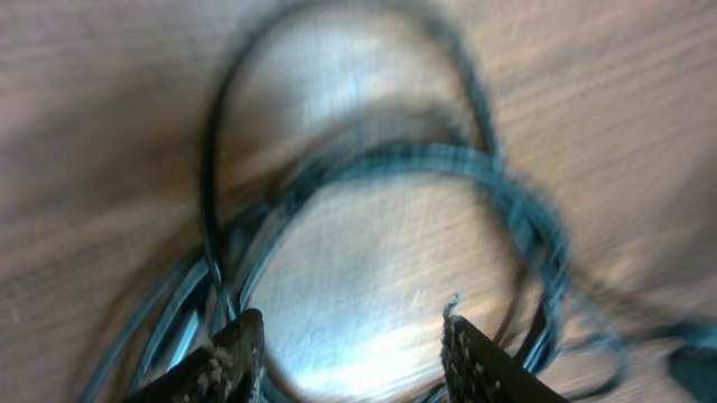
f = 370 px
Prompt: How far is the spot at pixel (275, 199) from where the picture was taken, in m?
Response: 0.130 m

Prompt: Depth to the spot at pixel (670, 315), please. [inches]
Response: 8.1 in

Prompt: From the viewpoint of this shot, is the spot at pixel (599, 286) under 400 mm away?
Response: Yes

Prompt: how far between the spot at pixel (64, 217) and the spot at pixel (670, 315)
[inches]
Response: 11.5 in

